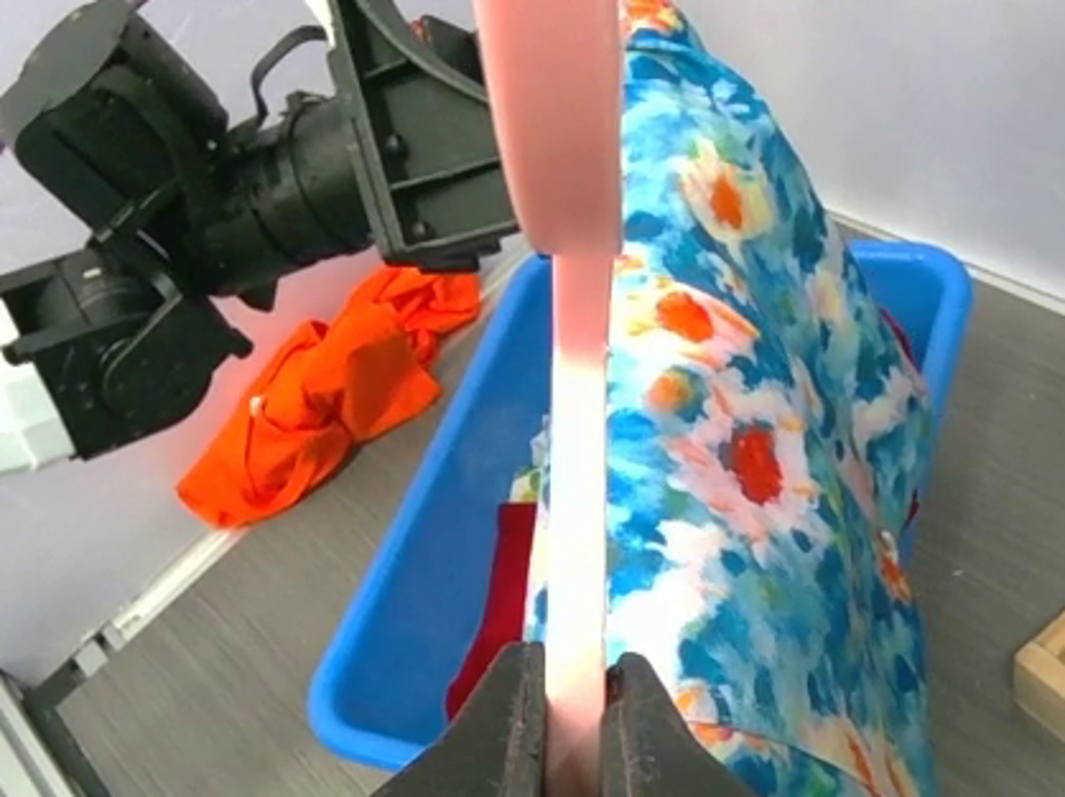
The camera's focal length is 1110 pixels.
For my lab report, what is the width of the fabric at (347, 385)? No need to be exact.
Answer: About 10 centimeters.
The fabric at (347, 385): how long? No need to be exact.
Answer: About 31 centimeters.
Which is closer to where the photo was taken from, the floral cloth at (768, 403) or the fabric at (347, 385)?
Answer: The floral cloth.
